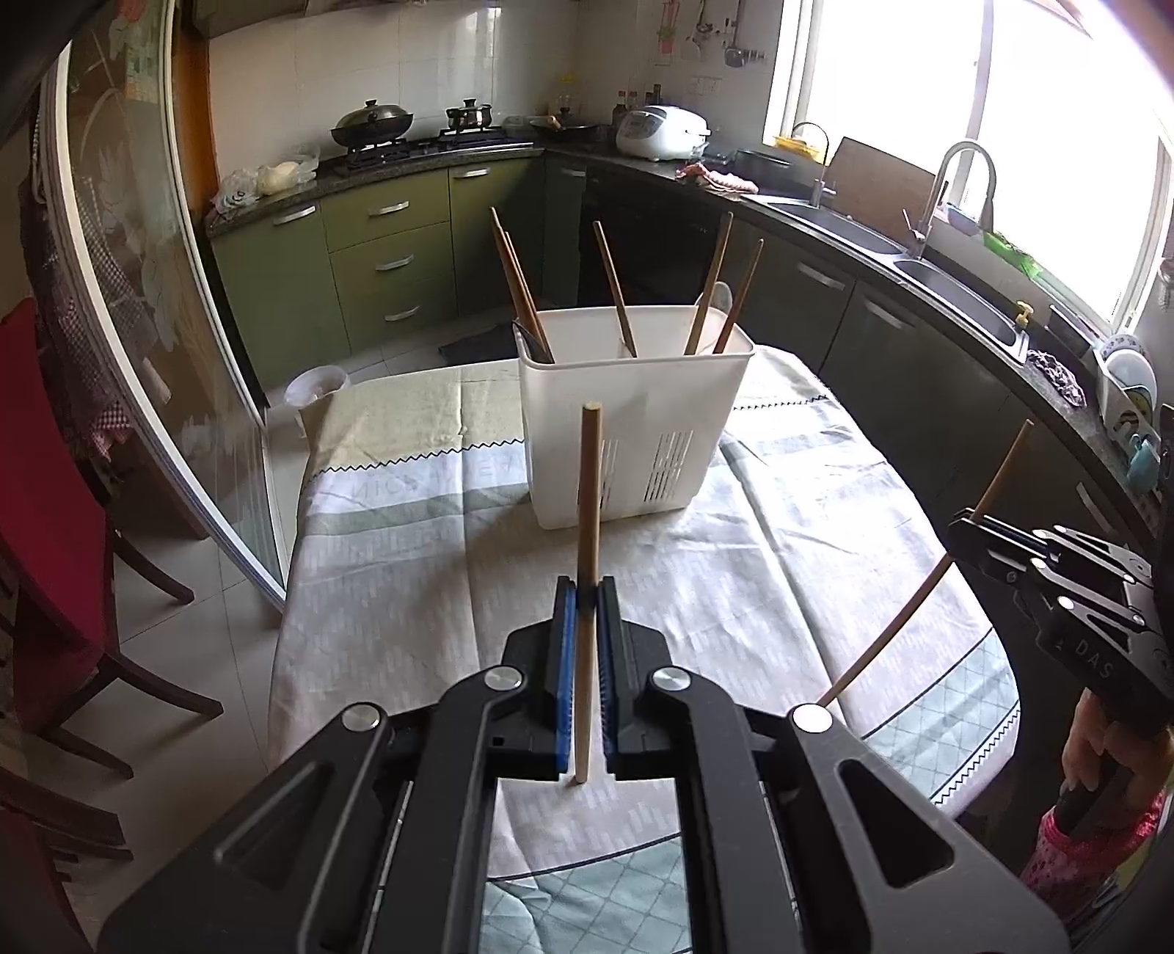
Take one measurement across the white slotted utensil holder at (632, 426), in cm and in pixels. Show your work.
Real size ~ 13.7 cm
Edge pixels: (522, 422), (734, 402)
Size in the image = sqrt((734 - 522)**2 + (422 - 402)**2) = 213 px
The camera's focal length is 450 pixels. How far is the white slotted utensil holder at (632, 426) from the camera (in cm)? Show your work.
Depth = focal length * real size / size in the image = 450 * 13.7 / 213 = 28.9 cm
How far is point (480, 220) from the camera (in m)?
1.499
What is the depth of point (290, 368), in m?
1.455
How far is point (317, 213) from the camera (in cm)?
111.0
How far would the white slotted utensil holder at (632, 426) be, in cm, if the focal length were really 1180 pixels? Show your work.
Depth = focal length * real size / size in the image = 1180 * 13.7 / 213 = 75.9 cm
